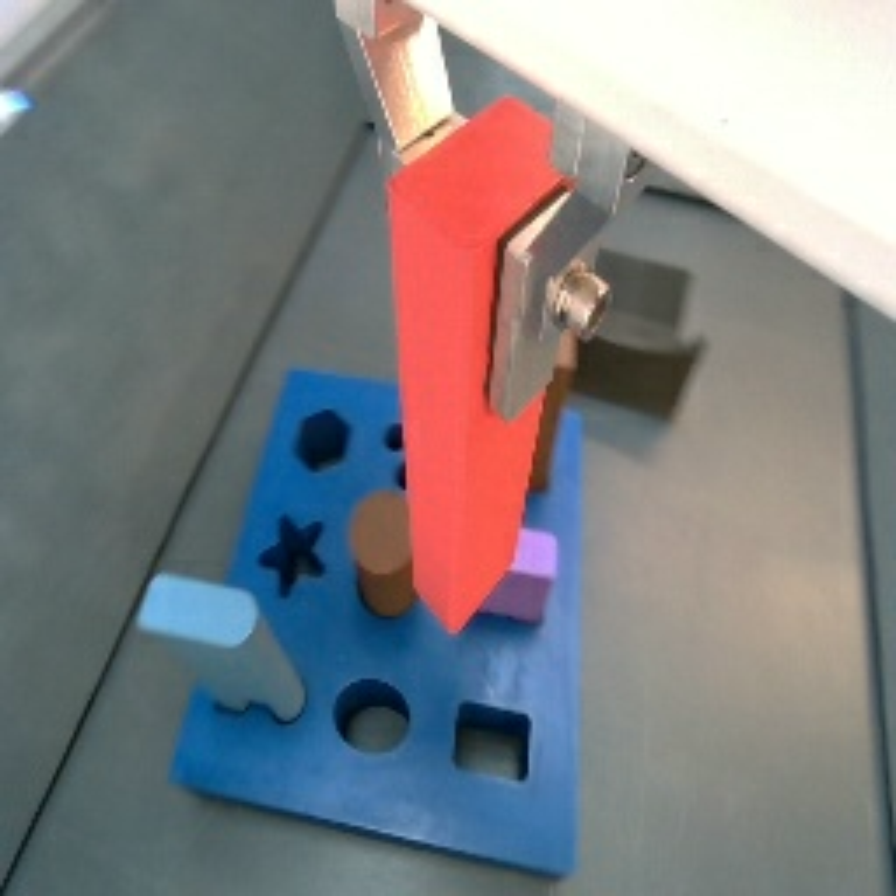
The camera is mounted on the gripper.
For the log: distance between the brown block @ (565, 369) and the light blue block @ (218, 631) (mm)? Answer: From the brown block @ (565, 369) to the light blue block @ (218, 631) it is 199 mm.
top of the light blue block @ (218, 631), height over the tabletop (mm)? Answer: Measured up from the tabletop, the highest point of the light blue block @ (218, 631) is at 151 mm.
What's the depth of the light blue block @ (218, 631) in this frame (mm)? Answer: The light blue block @ (218, 631) lies at roughly 239 mm from the camera.
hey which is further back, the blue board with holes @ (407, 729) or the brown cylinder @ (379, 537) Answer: Of the blue board with holes @ (407, 729) and the brown cylinder @ (379, 537), the more distant from the viewpoint is the blue board with holes.
